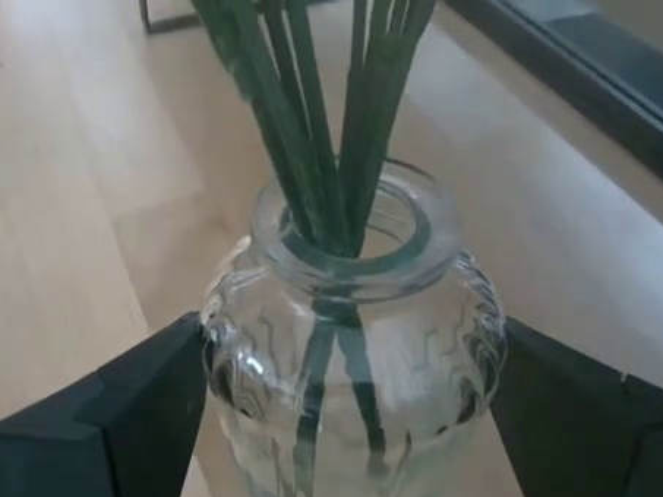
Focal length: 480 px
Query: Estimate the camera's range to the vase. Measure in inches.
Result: 3.3 inches
